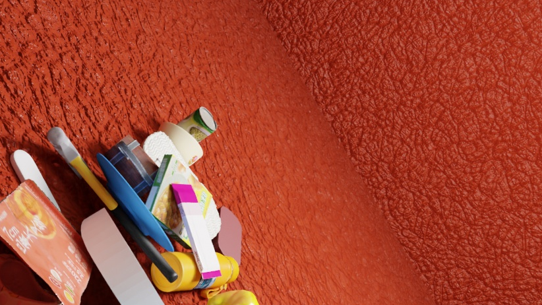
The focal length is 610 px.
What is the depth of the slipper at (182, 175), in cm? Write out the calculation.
Edges: (144, 140), (215, 236)
True span across the line of sight ≈ 26.1 cm
Span in the image = sqrt((215 - 144)^2 + (236 - 140)^2) = 119 px
Distance = focal length * true span / span in the image = 610 * 26.1 / 119 = 133.8 cm
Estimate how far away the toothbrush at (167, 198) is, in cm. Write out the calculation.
Edges: (171, 154), (171, 229)
True span across the line of sight ≈ 15.7 cm
Span in the image = 229 - 154 = 75 px
Distance = focal length * true span / span in the image = 610 * 15.7 / 75 = 127.7 cm
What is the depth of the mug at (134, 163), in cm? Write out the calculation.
Edges: (113, 145), (150, 188)
True span across the line of sight ≈ 11.3 cm
Span in the image = sqrt((150 - 113)^2 + (188 - 145)^2) = 57 px
Distance = focal length * true span / span in the image = 610 * 11.3 / 57 = 120.9 cm
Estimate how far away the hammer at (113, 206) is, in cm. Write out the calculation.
Edges: (50, 128), (172, 282)
True span across the line of sight ≈ 33.9 cm
Span in the image = sqrt((172 - 50)^2 + (282 - 128)^2) = 196 px
Distance = focal length * true span / span in the image = 610 * 33.9 / 196 = 105.5 cm
